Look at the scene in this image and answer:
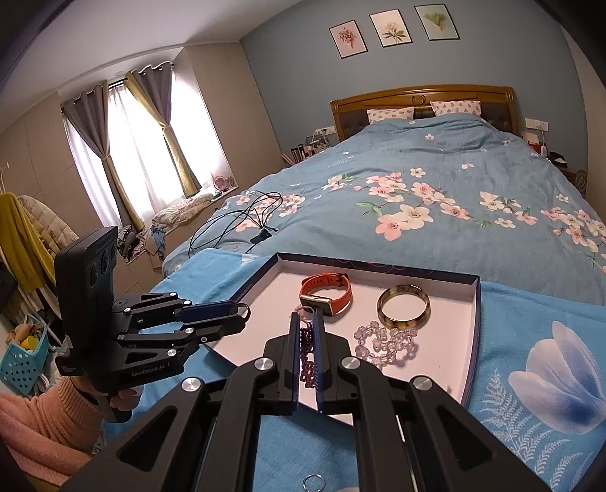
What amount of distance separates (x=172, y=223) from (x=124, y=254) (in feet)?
1.845

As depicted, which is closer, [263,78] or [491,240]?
[491,240]

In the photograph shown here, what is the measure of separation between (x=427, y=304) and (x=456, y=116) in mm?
1797

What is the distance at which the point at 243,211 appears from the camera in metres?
1.021

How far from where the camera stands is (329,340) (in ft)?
0.316

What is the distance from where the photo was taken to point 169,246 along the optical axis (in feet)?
6.394

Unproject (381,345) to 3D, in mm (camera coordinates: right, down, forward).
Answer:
(79, 86, 219)

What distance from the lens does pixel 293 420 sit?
7.10 inches

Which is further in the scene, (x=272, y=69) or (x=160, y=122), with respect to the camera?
(x=272, y=69)

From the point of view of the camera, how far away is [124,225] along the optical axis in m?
1.809

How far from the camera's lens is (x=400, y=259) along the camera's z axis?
1.402 feet

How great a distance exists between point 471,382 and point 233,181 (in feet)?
8.818

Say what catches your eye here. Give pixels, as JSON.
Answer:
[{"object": "orange watch", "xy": [327, 295]}, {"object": "purple beaded bracelet", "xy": [305, 352]}, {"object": "silver ring", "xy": [314, 483]}, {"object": "amber bangle", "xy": [403, 307]}, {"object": "clear bead bracelet", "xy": [386, 343]}]

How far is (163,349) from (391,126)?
1964 millimetres

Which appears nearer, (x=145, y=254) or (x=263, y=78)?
(x=145, y=254)

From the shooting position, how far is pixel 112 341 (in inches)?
4.98

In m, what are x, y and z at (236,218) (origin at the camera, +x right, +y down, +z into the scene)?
(-0.288, -0.185, 0.957)

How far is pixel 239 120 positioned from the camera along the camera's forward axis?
226.7 centimetres
